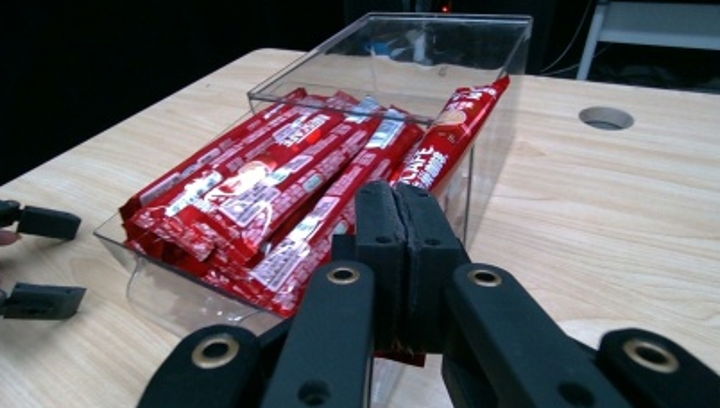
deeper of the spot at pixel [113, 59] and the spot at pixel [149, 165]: spot at pixel [113, 59]
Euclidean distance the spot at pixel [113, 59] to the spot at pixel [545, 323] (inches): 48.0
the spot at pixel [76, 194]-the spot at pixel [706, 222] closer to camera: spot at pixel [706, 222]
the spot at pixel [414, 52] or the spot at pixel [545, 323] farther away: spot at pixel [414, 52]
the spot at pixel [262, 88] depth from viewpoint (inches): 10.7
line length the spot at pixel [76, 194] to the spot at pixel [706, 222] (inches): 21.6
